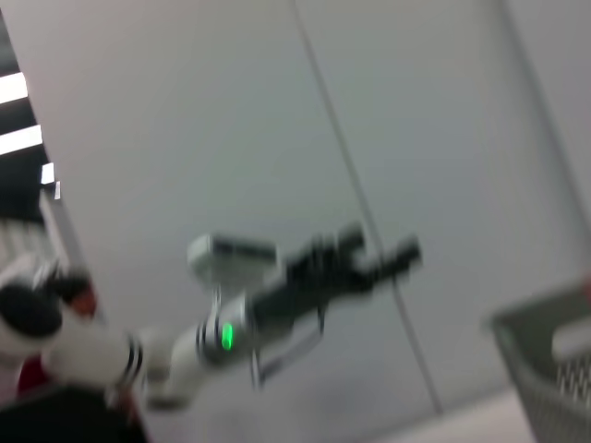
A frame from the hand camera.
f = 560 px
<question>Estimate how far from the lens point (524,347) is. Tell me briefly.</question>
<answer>That's 51.8 cm.</answer>
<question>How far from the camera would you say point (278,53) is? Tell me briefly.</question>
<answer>Looks like 82.4 cm.</answer>
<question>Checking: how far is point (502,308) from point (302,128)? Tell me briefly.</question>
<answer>It's about 39.8 cm.</answer>
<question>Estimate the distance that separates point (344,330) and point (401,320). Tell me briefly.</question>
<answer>8.4 cm</answer>
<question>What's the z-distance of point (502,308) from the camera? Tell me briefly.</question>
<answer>About 83.2 cm from the camera.</answer>
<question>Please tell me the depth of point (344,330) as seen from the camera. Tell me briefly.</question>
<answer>Roughly 80.7 cm from the viewpoint.</answer>
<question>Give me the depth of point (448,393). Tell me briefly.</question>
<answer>Depth: 81.6 cm.</answer>
